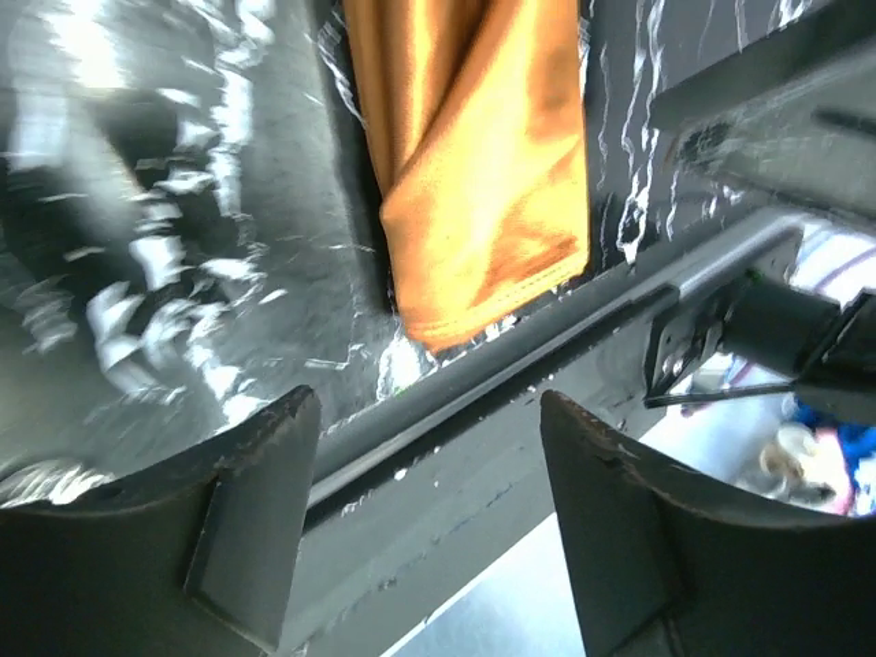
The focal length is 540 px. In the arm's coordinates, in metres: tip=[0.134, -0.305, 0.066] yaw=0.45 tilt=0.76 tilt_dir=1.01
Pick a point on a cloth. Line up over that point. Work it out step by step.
Cloth: pixel (470, 92)
Going straight down, the gripper lands at: (331, 327)
Error right in the image ≈ 0.040 m
Error up in the image ≈ 0.075 m
Image right, in the arm's axes = (cos(yaw), sin(yaw)) = (cos(0.45), sin(0.45)) = (0.900, 0.435)
Image up, in the arm's axes = (-sin(yaw), cos(yaw)) = (-0.435, 0.900)
Move = error right × image right + error up × image up = 0.040 × (0.900, 0.435) + 0.075 × (-0.435, 0.900) = (0.003, 0.085) m
Target = tip + move = (0.134, -0.305) + (0.003, 0.085) = (0.137, -0.220) m
Length of the move = √(0.003² + 0.085²) = 0.085 m
Lined up to begin with (within 0.02 m)? 0.085 ≥ 0.02, so no
